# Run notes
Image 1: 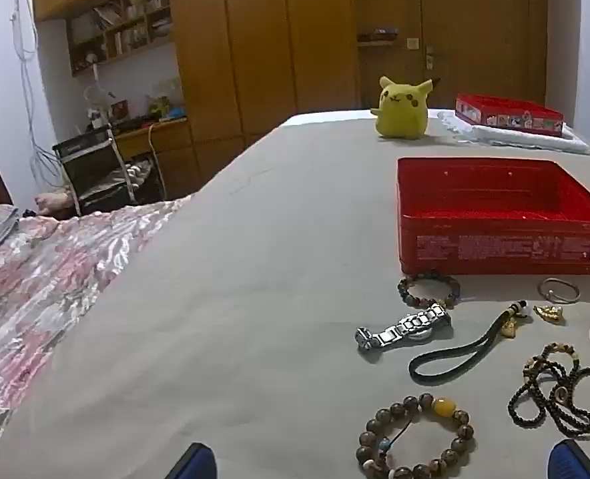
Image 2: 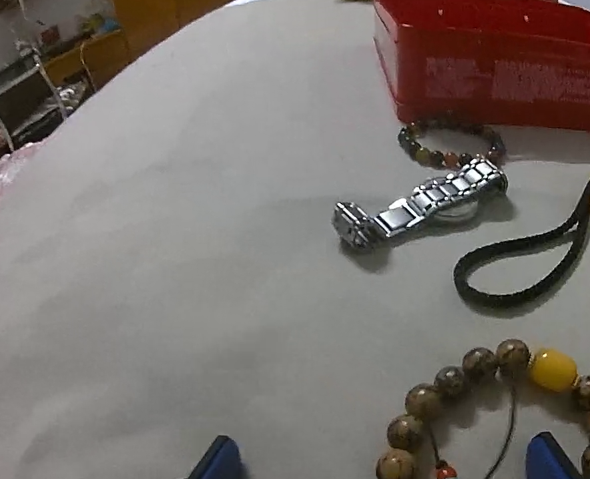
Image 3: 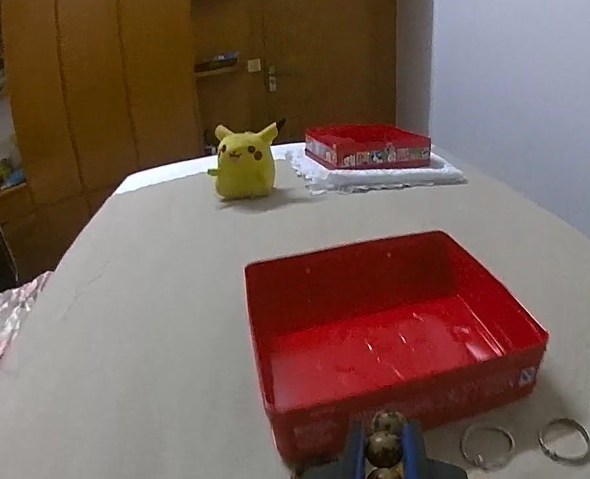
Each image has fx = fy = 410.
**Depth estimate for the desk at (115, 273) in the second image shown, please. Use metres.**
0.20

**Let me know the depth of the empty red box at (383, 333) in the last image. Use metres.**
0.43

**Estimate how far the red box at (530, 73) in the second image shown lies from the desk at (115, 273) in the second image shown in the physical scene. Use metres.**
0.27

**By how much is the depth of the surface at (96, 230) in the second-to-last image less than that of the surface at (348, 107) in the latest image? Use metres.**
2.60

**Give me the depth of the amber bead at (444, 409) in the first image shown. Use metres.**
0.25

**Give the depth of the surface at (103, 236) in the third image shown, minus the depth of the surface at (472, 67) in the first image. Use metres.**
-1.77

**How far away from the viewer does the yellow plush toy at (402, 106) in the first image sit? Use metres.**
0.92

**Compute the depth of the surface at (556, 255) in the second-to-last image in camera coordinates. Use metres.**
0.15

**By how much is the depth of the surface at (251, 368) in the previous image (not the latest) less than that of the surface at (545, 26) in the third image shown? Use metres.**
1.05

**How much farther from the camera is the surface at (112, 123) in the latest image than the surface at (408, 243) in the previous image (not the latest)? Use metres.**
1.89

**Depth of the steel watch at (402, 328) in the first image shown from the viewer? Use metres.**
0.34

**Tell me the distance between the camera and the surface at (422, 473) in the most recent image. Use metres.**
0.08

